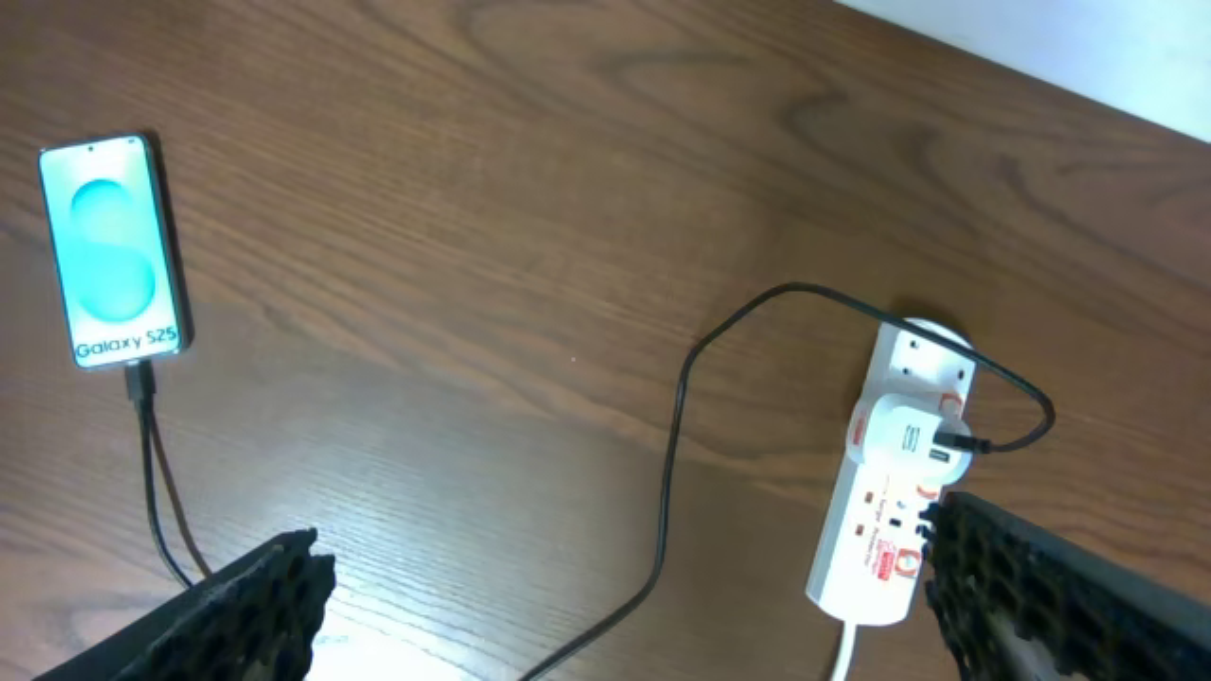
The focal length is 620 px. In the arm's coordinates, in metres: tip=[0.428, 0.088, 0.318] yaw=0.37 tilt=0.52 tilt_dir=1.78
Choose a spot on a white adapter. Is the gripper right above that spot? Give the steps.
White adapter: pixel (897, 466)
Where the gripper would land: (558, 429)
Error right in the picture: about 0.207 m
Error up in the picture: about -0.019 m
Picture right, in the arm's axes = (cos(yaw), sin(yaw)) = (cos(0.37), sin(0.37)) = (0.932, 0.362)
Picture up, in the arm's axes = (-sin(yaw), cos(yaw)) = (-0.362, 0.932)
Move = error right * picture right + error up * picture up = 0.207 * (0.932, 0.362) + (-0.019) * (-0.362, 0.932) = (0.200, 0.057) m
New position = tip + move = (0.428, 0.088) + (0.200, 0.057) = (0.628, 0.145) m
Distance to move = sqrt(0.200^2 + 0.057^2) = 0.208 m
Lined up (within 0.02 m)? 0.208 >= 0.02, so no
